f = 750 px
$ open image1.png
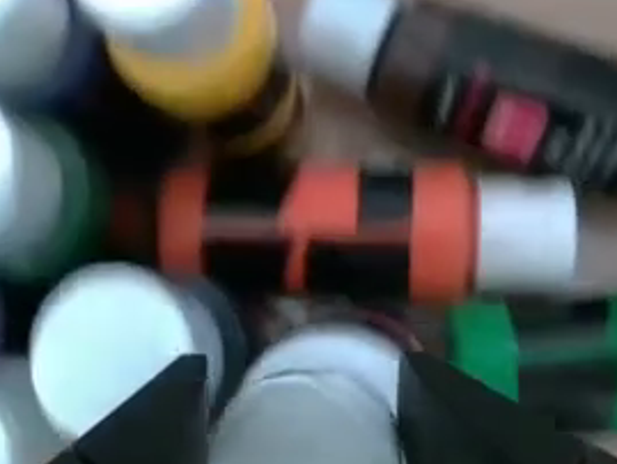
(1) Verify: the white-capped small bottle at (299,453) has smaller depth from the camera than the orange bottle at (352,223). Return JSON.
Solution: {"estimate": true}
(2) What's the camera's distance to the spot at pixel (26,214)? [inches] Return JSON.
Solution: {"estimate_in": 4.9}
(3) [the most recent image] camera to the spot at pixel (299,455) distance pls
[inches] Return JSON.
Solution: {"estimate_in": 3.8}
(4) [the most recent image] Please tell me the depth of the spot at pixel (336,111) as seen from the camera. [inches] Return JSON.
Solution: {"estimate_in": 8.1}
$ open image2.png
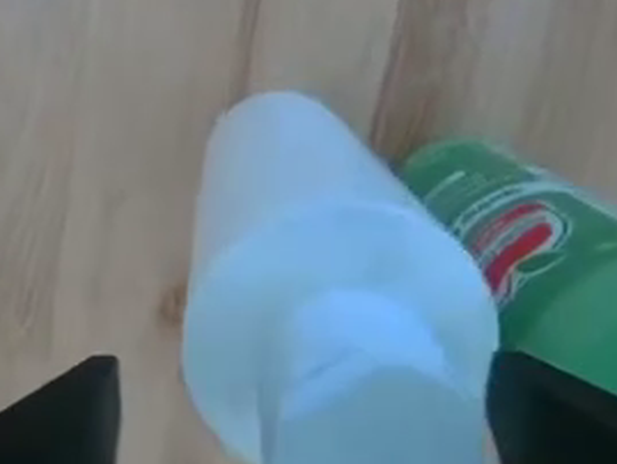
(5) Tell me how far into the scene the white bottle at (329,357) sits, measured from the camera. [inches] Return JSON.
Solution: {"estimate_in": 3.9}
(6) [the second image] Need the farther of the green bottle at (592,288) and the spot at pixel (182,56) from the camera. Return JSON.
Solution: {"estimate": "spot at pixel (182,56)"}
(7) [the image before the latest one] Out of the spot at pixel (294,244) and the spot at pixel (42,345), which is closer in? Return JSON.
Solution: {"estimate": "spot at pixel (42,345)"}
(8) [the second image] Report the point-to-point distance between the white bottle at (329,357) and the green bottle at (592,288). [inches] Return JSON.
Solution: {"estimate_in": 2.2}
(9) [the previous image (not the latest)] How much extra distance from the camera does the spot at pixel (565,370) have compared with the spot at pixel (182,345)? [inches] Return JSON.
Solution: {"estimate_in": 2.0}
